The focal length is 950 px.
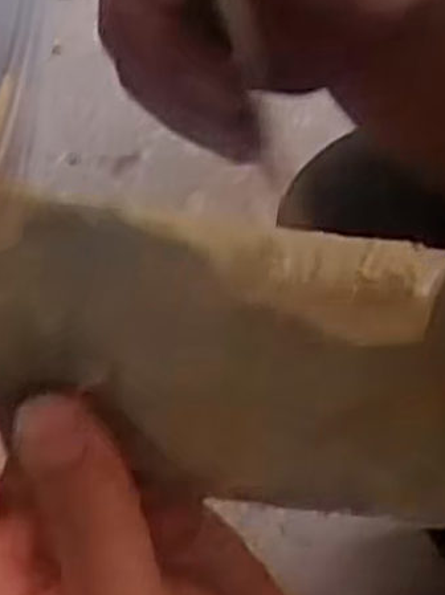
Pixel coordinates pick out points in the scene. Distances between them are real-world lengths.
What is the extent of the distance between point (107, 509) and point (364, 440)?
63 mm

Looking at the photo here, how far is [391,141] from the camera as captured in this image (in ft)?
1.632

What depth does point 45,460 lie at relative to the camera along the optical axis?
210 mm

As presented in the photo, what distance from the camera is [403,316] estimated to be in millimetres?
198

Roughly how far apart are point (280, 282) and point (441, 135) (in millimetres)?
329

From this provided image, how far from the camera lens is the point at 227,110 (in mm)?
256

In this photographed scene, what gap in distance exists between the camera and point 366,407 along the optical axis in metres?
0.219

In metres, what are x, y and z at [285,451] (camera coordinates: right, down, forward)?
(0.015, 0.037, 0.227)

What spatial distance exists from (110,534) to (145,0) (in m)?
0.128

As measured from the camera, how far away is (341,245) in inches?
7.79

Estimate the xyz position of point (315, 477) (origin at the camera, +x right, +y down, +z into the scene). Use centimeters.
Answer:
(2.3, 4.4, 23.1)

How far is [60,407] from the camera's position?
212 millimetres

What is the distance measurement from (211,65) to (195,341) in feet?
0.256

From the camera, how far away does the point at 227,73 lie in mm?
251

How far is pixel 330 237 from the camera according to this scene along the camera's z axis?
19.8 cm

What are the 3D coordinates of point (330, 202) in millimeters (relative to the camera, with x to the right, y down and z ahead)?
(56, -49, 514)

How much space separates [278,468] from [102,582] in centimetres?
5.1
